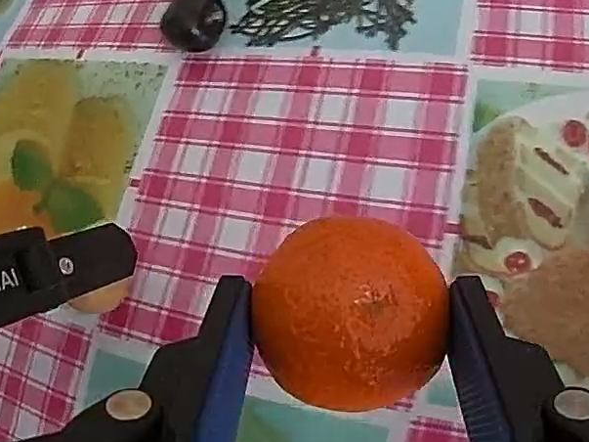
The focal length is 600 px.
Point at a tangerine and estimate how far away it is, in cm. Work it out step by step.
Location: (349, 307)
Edges: (350, 217), (350, 411)
Span in pixels = 411 − 217 = 194 px
Actual span ≈ 3.7 cm
Depth = focal length × actual span ÷ span in pixels = 600 × 3.7 ÷ 194 = 11.4 cm
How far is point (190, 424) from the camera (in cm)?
7.4
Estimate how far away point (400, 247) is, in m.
0.112
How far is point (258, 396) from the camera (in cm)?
18.5
